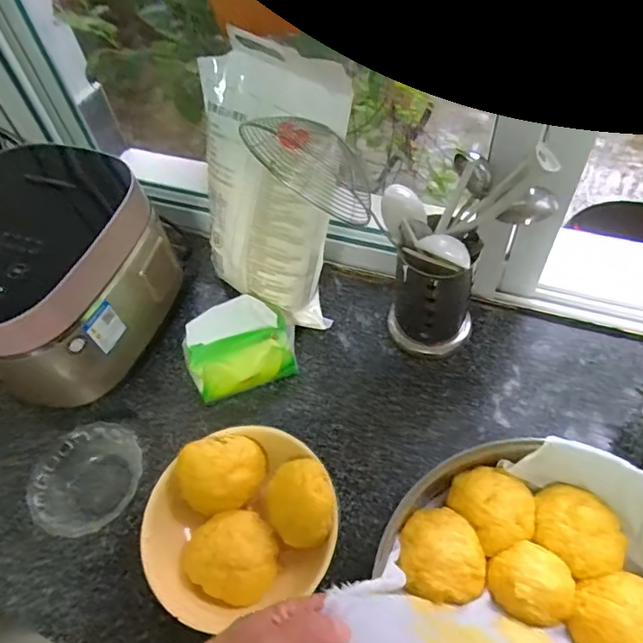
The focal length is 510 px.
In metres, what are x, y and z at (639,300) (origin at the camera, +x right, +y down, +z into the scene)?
(0.507, -0.034, 0.819)

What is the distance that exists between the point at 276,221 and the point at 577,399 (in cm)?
45.0

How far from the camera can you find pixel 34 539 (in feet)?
2.141

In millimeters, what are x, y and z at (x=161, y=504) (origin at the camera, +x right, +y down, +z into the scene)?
(-178, 204, 574)

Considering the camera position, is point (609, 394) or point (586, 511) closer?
point (586, 511)

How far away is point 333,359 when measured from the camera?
0.728m

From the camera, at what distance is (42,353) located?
23.08 inches

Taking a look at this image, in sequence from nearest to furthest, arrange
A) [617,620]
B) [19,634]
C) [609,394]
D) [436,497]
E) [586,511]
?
[617,620] < [586,511] < [436,497] < [609,394] < [19,634]

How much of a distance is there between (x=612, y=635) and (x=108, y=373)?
61.9cm

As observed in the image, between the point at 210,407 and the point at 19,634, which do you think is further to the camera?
the point at 19,634

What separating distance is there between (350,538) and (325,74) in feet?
1.669

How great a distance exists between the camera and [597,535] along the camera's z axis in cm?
51.9

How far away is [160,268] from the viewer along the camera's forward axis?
2.302 ft

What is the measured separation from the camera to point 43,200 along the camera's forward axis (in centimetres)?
91.6

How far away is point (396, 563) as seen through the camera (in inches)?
20.90

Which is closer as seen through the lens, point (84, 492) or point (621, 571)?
point (621, 571)

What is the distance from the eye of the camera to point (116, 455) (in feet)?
2.158

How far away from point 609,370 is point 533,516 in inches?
9.55

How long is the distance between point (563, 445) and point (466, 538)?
0.468 feet

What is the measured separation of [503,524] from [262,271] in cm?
41.9

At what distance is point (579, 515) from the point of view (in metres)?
0.529

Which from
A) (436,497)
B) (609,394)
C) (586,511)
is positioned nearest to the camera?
(586,511)

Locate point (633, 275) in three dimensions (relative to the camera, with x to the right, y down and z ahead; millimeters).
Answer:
(512, -76, 844)
